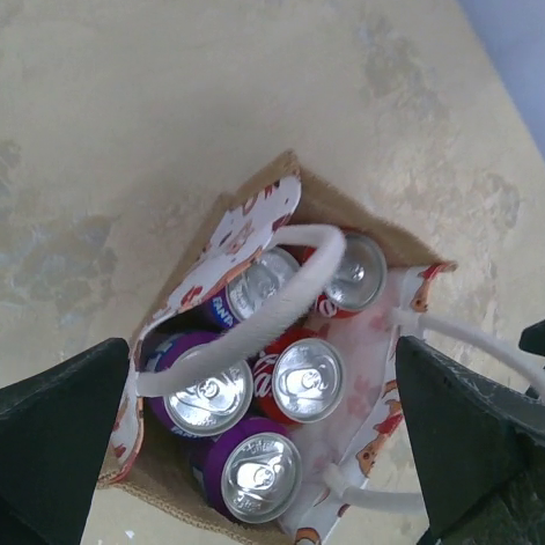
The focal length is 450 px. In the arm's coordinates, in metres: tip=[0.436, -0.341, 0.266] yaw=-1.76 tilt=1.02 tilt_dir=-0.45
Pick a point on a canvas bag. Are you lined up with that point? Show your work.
Canvas bag: pixel (322, 503)
Spot straight below the gripper: (180, 341)
Error right in the image ≈ 0.082 m
Error up in the image ≈ -0.096 m
Image right, in the arm's axes = (cos(yaw), sin(yaw)) = (cos(-1.76), sin(-1.76)) = (-0.188, -0.982)
Image up, in the arm's axes = (-sin(yaw), cos(yaw)) = (0.982, -0.188)
Move = error right · image right + error up · image up = 0.082 · (-0.188, -0.982) + (-0.096) · (0.982, -0.188) = (-0.110, -0.062) m
Target = tip + move = (0.436, -0.341) + (-0.110, -0.062) = (0.326, -0.403) m
Length of the move = √((-0.110)² + (-0.062)²) = 0.126 m
Lined up (within 0.02 m)? 0.126 ≥ 0.02, so no
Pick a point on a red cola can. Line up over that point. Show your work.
Red cola can: pixel (299, 370)
Spot straight below the gripper: (180, 341)
Error right in the image ≈ 0.074 m
Error up in the image ≈ -0.018 m
Image right, in the arm's axes = (cos(yaw), sin(yaw)) = (cos(-1.76), sin(-1.76)) = (-0.188, -0.982)
Image up, in the arm's axes = (-sin(yaw), cos(yaw)) = (0.982, -0.188)
Move = error right · image right + error up · image up = 0.074 · (-0.188, -0.982) + (-0.018) · (0.982, -0.188) = (-0.032, -0.069) m
Target = tip + move = (0.436, -0.341) + (-0.032, -0.069) = (0.404, -0.410) m
Length of the move = √((-0.032)² + (-0.069)²) = 0.076 m
Lined up before moving (within 0.02 m)? 0.076 ≥ 0.02, so no
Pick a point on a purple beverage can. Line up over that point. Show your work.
Purple beverage can: pixel (248, 470)
Spot straight below the gripper: (180, 341)
Error right in the image ≈ 0.041 m
Error up in the image ≈ -0.077 m
Image right, in the arm's axes = (cos(yaw), sin(yaw)) = (cos(-1.76), sin(-1.76)) = (-0.188, -0.982)
Image up, in the arm's axes = (-sin(yaw), cos(yaw)) = (0.982, -0.188)
Move = error right · image right + error up · image up = 0.041 · (-0.188, -0.982) + (-0.077) · (0.982, -0.188) = (-0.083, -0.026) m
Target = tip + move = (0.436, -0.341) + (-0.083, -0.026) = (0.353, -0.367) m
Length of the move = √((-0.083)² + (-0.026)²) = 0.087 m
Lined up before moving (within 0.02 m)? 0.087 ≥ 0.02, so no
